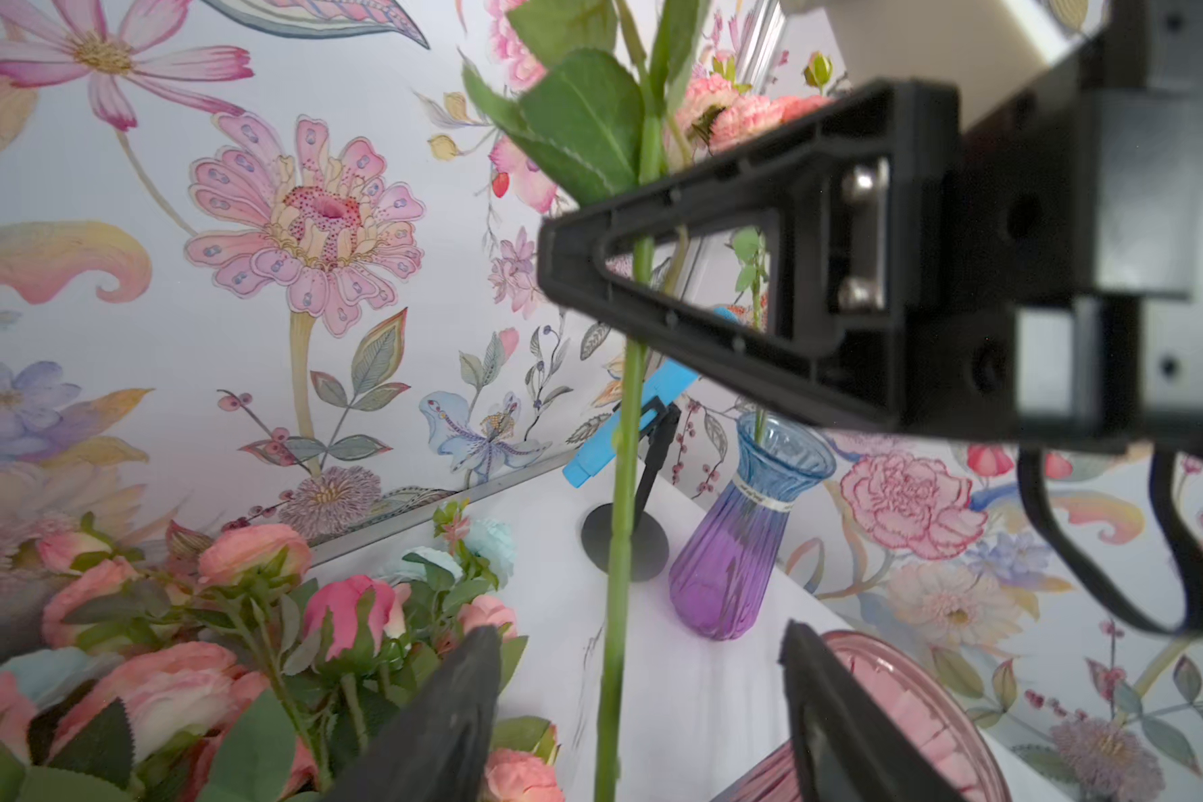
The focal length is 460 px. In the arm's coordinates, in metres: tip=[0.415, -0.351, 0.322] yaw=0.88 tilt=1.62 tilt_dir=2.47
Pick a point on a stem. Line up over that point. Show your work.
Stem: at (124, 142)
Going straight down, the gripper lands at: (600, 748)
Error right in the image ≈ -0.300 m
Error up in the image ≈ 0.211 m
Image right, in the arm's axes = (cos(yaw), sin(yaw)) = (cos(0.88), sin(0.88)) = (0.637, 0.771)
Image up, in the arm's axes = (-sin(yaw), cos(yaw)) = (-0.771, 0.637)
Move = error right · image right + error up · image up = -0.300 · (0.637, 0.771) + 0.211 · (-0.771, 0.637) = (-0.354, -0.097) m
New position = tip + move = (0.415, -0.351) + (-0.354, -0.097) = (0.061, -0.448) m
Length of the move = √((-0.354)² + (-0.097)²) = 0.367 m
Lined up before moving (within 0.02 m)? 0.367 ≥ 0.02, so no
